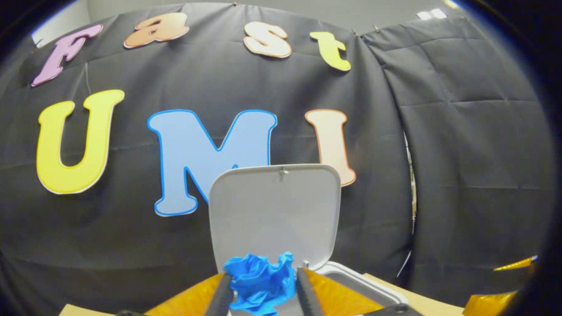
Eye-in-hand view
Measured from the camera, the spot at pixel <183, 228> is 46.2 centimetres away.
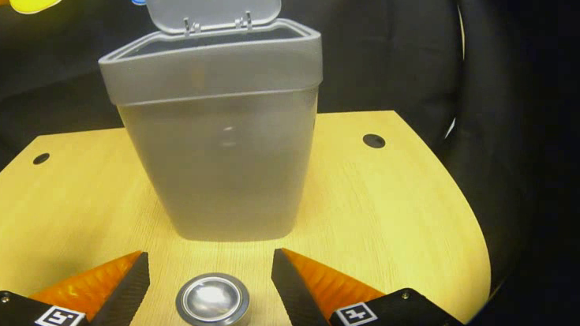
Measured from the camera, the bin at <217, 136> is 20.8 centimetres away.
